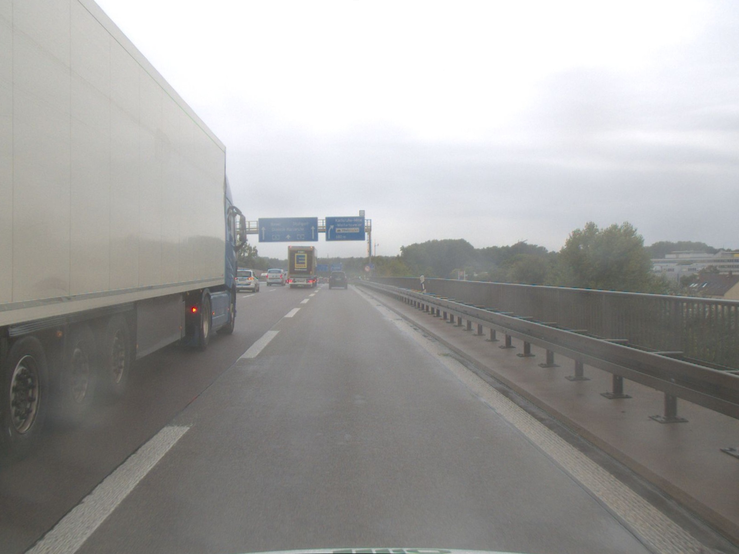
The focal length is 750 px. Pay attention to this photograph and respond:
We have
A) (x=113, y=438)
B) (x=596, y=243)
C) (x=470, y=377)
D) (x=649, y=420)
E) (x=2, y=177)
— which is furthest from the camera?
(x=596, y=243)

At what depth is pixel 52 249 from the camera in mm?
6051

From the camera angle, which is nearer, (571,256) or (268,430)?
(268,430)

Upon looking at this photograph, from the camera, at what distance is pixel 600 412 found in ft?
23.8

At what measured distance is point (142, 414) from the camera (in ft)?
24.4

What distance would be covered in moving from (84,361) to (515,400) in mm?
4636

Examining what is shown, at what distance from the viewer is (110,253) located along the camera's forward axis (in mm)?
7645

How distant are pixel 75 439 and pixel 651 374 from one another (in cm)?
507

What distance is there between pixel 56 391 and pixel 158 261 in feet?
12.1

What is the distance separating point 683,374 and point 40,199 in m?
5.40

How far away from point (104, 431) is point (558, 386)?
503 cm

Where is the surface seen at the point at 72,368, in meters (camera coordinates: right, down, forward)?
(-2.68, 0.78, 6.67)

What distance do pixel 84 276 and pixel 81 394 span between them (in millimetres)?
1069

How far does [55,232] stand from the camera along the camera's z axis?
6128mm

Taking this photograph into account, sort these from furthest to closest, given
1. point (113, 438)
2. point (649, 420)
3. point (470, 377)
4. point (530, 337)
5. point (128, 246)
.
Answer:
point (530, 337), point (470, 377), point (128, 246), point (649, 420), point (113, 438)

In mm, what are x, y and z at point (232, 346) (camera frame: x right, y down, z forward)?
(-2629, 1260, 14273)

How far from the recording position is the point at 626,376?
8340 millimetres

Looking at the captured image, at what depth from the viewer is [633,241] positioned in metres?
65.8

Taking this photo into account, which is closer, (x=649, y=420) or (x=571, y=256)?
(x=649, y=420)

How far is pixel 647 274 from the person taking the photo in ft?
228

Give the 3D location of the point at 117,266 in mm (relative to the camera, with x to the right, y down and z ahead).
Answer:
(-2682, -107, 7864)

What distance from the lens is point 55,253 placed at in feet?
19.9

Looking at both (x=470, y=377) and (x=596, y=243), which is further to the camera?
(x=596, y=243)
